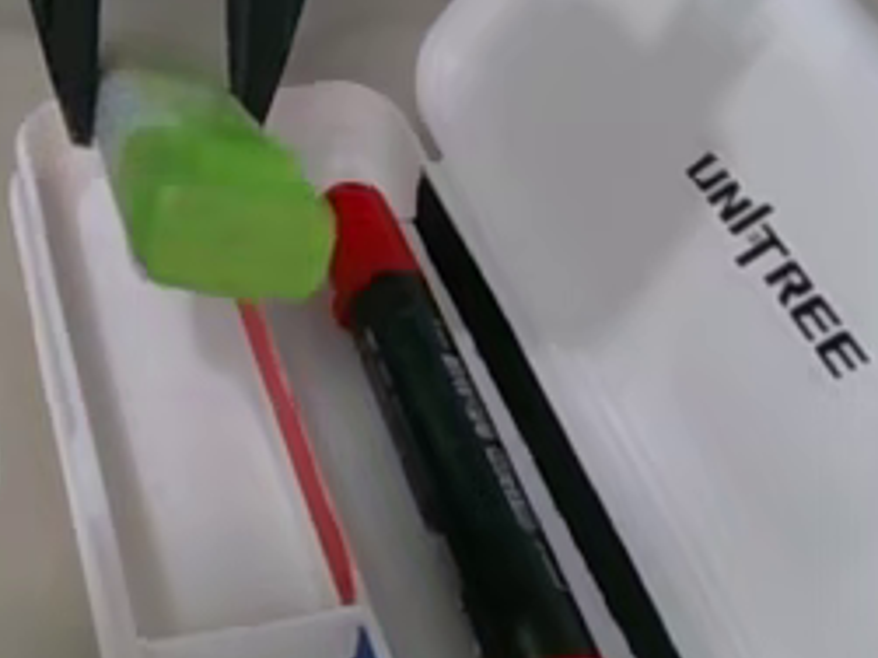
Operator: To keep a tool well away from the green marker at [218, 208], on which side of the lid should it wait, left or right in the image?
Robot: Right.
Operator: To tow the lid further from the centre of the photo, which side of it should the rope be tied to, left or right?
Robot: Right.
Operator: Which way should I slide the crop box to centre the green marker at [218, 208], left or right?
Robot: Left.
